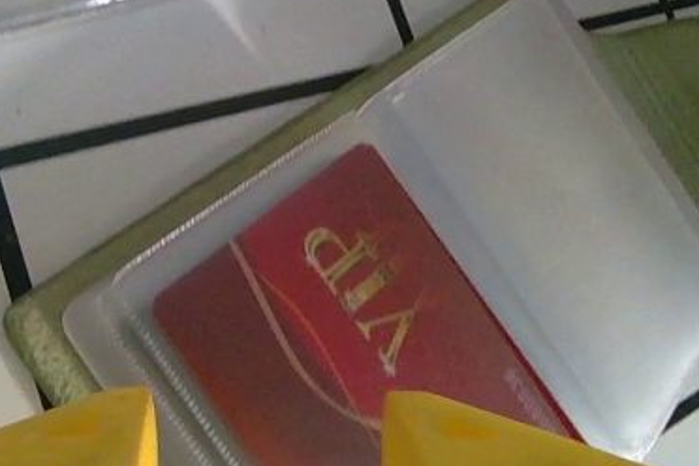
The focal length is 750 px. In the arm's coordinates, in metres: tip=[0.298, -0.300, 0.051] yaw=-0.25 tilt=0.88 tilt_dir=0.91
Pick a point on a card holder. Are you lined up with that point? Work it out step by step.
Card holder: at (683, 87)
Where the gripper would land if it went straight down: (173, 420)
Gap right in the image ≈ 0.147 m
Gap up in the image ≈ 0.088 m
Image right, in the arm's axes = (cos(yaw), sin(yaw)) = (cos(-0.25), sin(-0.25)) = (0.969, -0.247)
Image up, in the arm's axes = (-sin(yaw), cos(yaw)) = (0.247, 0.969)
Move = gap right * image right + gap up * image up = 0.147 * (0.969, -0.247) + 0.088 * (0.247, 0.969) = (0.164, 0.049) m
New position = tip + move = (0.298, -0.300) + (0.164, 0.049) = (0.462, -0.251) m
Length of the move = sqrt(0.164^2 + 0.049^2) = 0.171 m
Lined up (within 0.02 m)? 0.171 >= 0.02, so no
